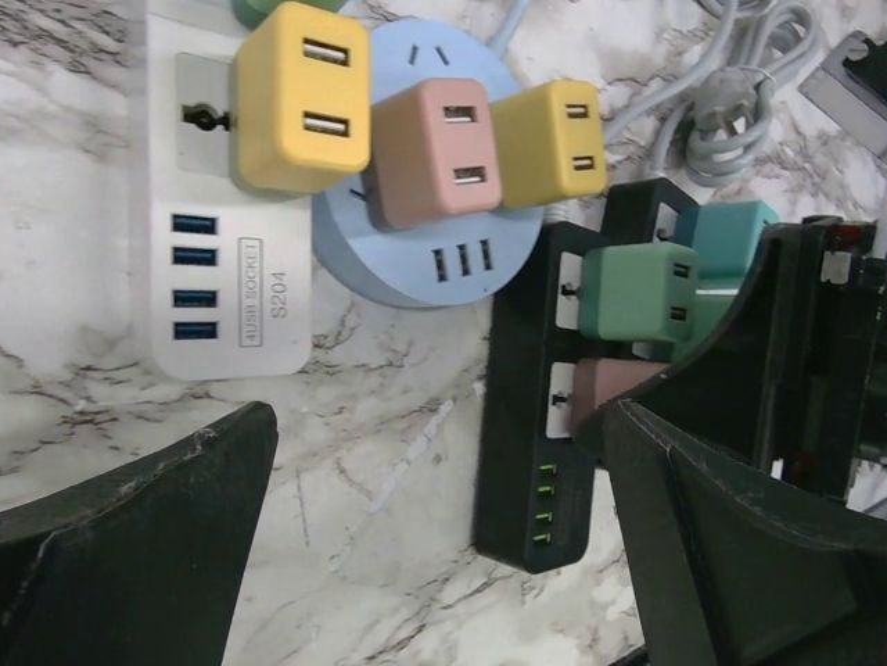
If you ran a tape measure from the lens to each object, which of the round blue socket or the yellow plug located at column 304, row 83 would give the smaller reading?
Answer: the yellow plug
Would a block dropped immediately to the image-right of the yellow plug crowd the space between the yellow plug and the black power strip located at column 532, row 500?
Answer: yes
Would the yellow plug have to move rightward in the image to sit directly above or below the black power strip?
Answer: yes
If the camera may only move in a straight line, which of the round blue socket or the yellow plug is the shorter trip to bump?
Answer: the yellow plug
